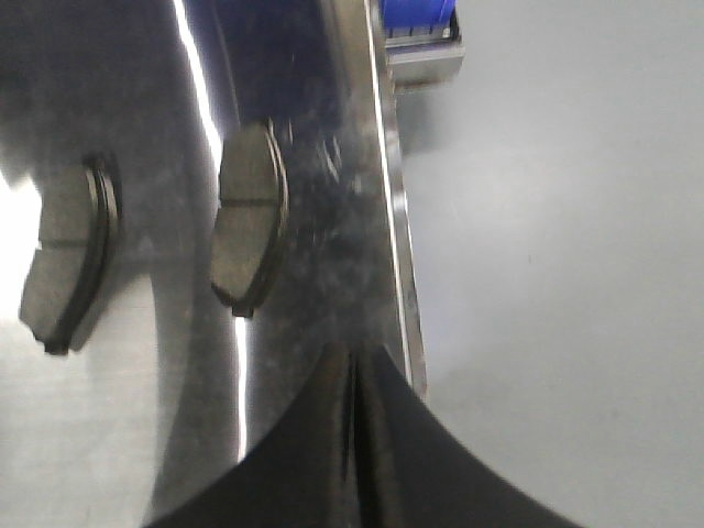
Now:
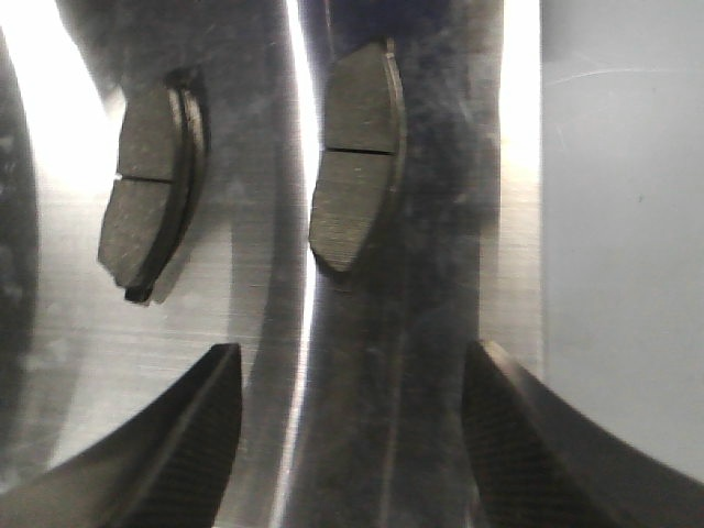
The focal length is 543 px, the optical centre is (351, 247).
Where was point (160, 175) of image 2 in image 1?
[77, 240]
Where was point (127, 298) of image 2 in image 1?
[46, 351]
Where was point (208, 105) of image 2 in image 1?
[120, 179]
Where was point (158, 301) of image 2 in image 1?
[76, 350]
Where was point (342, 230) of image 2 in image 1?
[239, 265]
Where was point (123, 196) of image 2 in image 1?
[43, 261]
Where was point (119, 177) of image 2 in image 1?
[40, 246]
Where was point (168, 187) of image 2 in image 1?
[85, 249]
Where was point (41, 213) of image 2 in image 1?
out of view
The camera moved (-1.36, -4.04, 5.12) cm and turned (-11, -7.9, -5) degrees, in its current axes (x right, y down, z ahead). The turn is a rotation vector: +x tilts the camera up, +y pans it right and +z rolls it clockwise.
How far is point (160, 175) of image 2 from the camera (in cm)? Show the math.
In image 1: (77, 240)
Lens distortion: small
With the camera's turn undone = (77, 240) rotated by (11, 7.9, 5) degrees = (166, 117)
Disparity in y = 117 - 175 = -58 px
Pixels from centre = 117 - 247 = -130 px
Depth = (focal length · move down - pixels from centre · move ahead) / disparity = (543 · (-4.04) - (-130) · 5.12) / (-58) = (-2193.72 - (-665.6)) / (-58) = -1528.12 / (-58) = 26.3 cm
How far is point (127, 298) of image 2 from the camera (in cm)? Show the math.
In image 1: (46, 351)
Lens distortion: small
With the camera's turn undone = (46, 351) rotated by (11, 7.9, 5) degrees = (138, 221)
Disparity in y = 221 - 298 = -77 px
Pixels from centre = 221 - 247 = -26 px
Depth = (focal length · move down - pixels from centre · move ahead) / disparity = (543 · (-4.04) - (-26) · 5.12) / (-77) = (-2193.72 - (-133.12)) / (-77) = -2060.6 / (-77) = 26.8 cm
